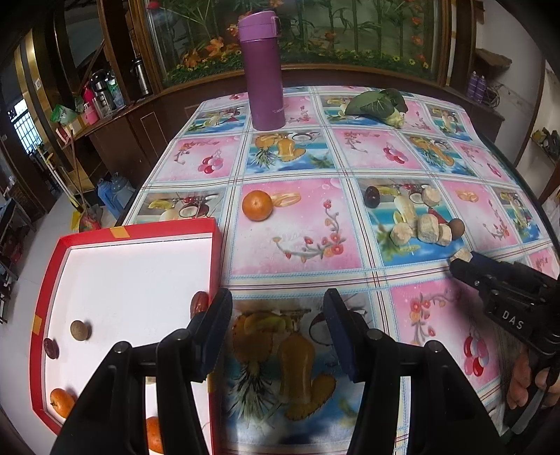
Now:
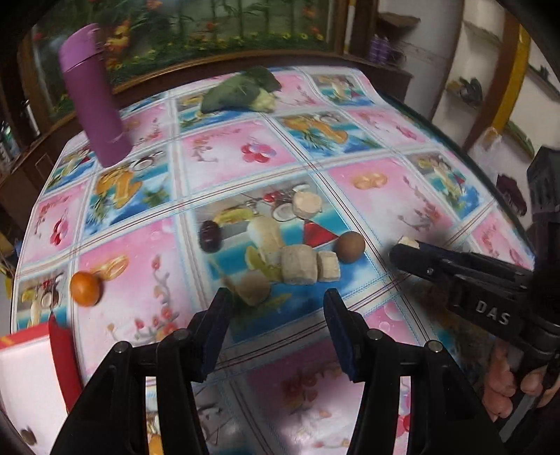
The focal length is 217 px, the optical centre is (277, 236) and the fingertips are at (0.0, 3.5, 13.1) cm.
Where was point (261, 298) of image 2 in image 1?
[406, 241]
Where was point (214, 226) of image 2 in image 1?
[377, 191]
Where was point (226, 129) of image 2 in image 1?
[368, 132]
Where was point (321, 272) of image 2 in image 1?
[440, 236]
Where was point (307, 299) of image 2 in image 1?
[429, 252]
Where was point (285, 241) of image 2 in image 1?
[418, 215]
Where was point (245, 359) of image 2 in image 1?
[389, 278]
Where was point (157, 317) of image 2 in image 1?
[326, 238]
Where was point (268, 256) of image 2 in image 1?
[407, 220]
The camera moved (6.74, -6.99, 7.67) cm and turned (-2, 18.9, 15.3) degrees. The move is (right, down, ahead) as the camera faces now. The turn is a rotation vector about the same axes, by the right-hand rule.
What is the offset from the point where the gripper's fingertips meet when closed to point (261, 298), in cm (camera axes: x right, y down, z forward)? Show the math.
Same point in image 1: (406, 241)
Lens distortion: too large to triangulate
Depth ≈ 14.3 cm
Right of the camera = (x - centre x) × depth / focal length = (261 - 277) × 14.3 / 217 = -1.1 cm
Down from the camera = (y - centre y) × depth / focal length = (298 - 236) × 14.3 / 217 = 4.1 cm
From the fingertips = (right, down, depth) - fingertips = (-1.1, 4.1, 14.3) - (0.0, 3.5, 13.1) = (-1.1, 0.6, 1.2) cm
Between the fingers? maybe
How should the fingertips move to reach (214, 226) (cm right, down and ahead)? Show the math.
Same point in image 1: (377, 191)
Lens distortion: too large to triangulate
Depth ≈ 16.6 cm
Right of the camera ≈ -5.0 cm
Down from the camera ≈ -0.8 cm
From the fingertips = (right, down, depth) - fingertips = (-5.0, -0.8, 16.6) - (0.0, 3.5, 13.1) = (-5.0, -4.3, 3.5) cm
Between the fingers? no
